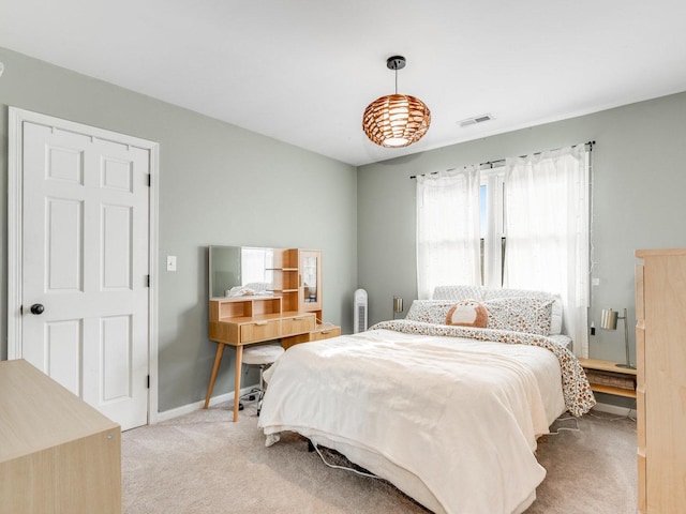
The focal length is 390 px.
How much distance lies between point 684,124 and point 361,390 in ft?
10.7

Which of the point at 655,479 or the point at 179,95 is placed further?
the point at 179,95

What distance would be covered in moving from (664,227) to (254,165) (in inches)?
144

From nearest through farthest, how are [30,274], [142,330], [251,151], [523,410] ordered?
[523,410], [30,274], [142,330], [251,151]

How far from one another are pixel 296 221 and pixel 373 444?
286cm

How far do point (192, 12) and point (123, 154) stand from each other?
1.34 meters

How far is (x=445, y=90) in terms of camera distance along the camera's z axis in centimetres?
304

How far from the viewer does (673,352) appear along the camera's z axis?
1.25 metres

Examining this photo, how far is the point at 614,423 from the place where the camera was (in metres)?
3.05

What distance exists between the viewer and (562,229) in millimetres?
3572

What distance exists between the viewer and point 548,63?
2631 millimetres

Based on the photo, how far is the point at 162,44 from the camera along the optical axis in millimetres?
2408

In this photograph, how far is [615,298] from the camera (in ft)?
10.8

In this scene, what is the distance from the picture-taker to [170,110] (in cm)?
327

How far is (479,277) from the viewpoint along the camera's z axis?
4051 mm

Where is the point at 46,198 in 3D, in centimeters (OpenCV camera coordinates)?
(-198, -39, 258)

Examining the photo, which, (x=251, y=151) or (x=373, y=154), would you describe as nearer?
(x=251, y=151)

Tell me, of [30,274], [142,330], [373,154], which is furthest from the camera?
[373,154]

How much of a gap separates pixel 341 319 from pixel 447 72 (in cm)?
318

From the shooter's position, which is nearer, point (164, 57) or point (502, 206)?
point (164, 57)

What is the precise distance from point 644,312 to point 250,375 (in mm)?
3392

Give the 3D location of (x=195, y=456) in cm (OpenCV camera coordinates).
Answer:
(-96, 130, 250)

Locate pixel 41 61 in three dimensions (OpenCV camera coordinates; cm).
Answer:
(-202, -131, 258)
